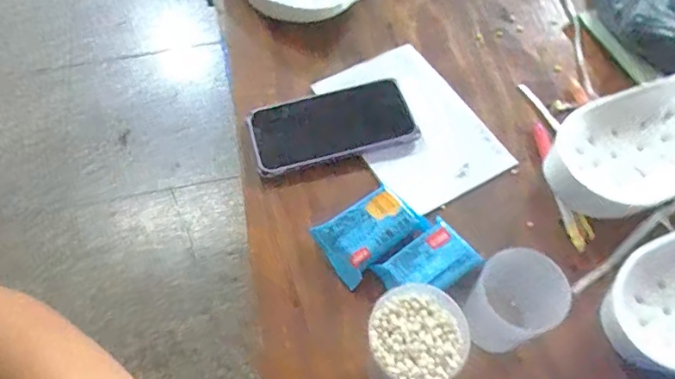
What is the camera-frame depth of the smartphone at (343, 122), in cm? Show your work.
Opposite edges: (252, 147), (409, 106)
Real span across the view ~ 16.4 cm
Span in the image = sqrt((409 - 252)**2 + (147 - 106)**2) = 162 px
Focal length ~ 510 px
Depth = focal length * real span / span in the image = 510 * 16.4 / 162 = 51.6 cm
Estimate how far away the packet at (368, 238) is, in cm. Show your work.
Opposite edges: (335, 274), (412, 209)
Real span across the view ~ 8.9 cm
Span in the image = sqrt((412 - 335)**2 + (274 - 209)**2) = 101 px
Depth = focal length * real span / span in the image = 510 * 8.9 / 101 = 44.9 cm
